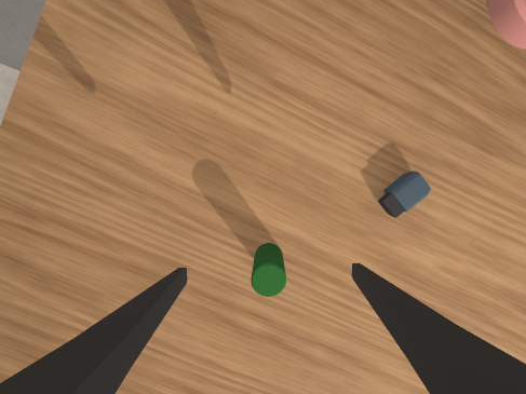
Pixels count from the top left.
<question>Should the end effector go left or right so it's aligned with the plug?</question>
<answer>right</answer>
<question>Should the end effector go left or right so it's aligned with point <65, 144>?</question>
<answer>left</answer>
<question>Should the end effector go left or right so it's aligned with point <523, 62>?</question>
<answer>right</answer>
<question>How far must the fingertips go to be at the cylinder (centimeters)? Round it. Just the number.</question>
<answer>3</answer>
